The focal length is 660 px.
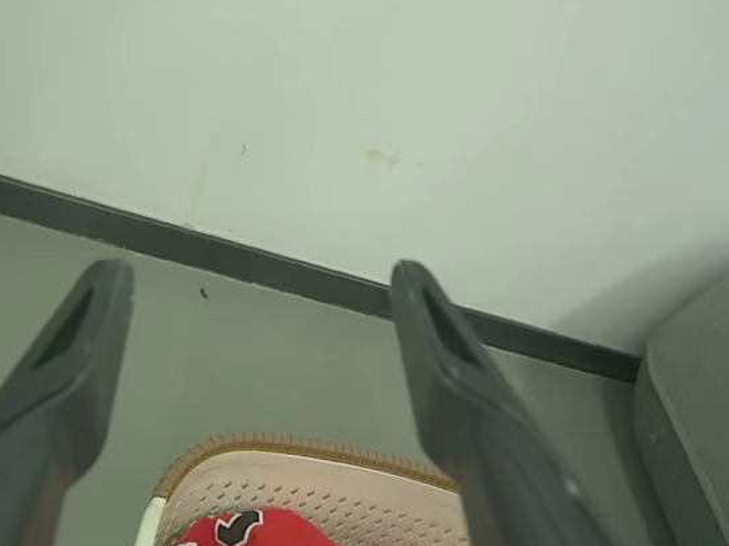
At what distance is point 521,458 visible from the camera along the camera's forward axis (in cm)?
7.8

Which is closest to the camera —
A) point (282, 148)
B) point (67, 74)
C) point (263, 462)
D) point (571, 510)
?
point (571, 510)

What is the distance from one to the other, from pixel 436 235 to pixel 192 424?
12.51 inches

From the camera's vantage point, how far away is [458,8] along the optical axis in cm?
53.4

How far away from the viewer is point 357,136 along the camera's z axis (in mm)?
609

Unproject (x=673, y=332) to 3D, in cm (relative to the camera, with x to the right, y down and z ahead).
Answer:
(32.8, 6.3, 75.0)

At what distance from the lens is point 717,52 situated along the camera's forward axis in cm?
58.2

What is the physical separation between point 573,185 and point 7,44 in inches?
21.39

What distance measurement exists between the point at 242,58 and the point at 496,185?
27.8 cm

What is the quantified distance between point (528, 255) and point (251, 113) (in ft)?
1.120

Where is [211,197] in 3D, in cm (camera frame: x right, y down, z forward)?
(-15.3, -7.7, 64.6)

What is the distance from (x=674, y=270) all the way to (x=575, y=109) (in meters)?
0.261

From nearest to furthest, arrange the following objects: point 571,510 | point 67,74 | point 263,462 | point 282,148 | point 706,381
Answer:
point 571,510 < point 263,462 < point 67,74 < point 282,148 < point 706,381

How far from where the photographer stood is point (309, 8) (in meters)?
0.520

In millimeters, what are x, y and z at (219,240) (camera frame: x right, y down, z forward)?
(-153, -35, 683)

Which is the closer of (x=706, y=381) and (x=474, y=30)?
(x=474, y=30)

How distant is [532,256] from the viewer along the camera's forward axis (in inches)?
29.04

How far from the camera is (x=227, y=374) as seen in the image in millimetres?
635

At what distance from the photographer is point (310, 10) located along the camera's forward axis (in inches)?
20.49

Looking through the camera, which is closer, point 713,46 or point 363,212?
point 713,46

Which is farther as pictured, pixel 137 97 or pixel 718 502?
pixel 718 502

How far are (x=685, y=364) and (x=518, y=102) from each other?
13.07 inches

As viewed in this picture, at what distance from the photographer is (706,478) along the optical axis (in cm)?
66.2
